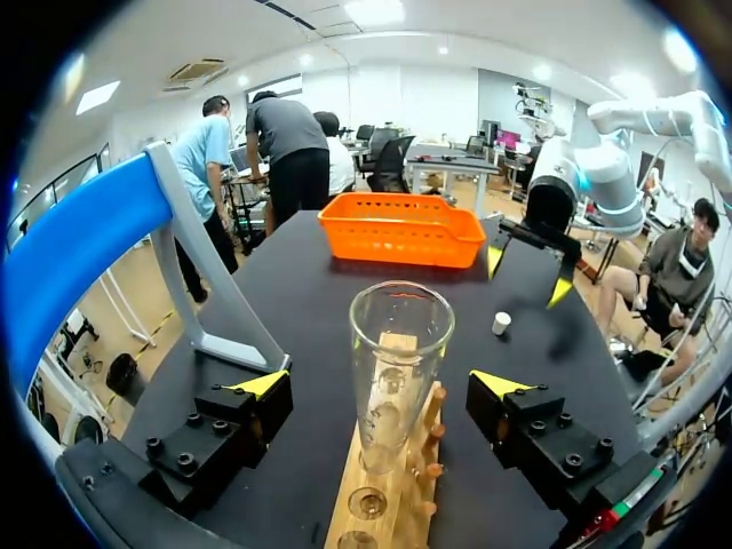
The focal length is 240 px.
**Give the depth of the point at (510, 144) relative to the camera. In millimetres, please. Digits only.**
3802

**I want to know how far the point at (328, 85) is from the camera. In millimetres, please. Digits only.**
3758

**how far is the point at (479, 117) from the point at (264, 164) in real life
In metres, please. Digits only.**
4.424

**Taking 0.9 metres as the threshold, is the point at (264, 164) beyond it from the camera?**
Yes

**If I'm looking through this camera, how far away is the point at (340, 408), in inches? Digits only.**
9.0

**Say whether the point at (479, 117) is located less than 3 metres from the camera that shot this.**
No

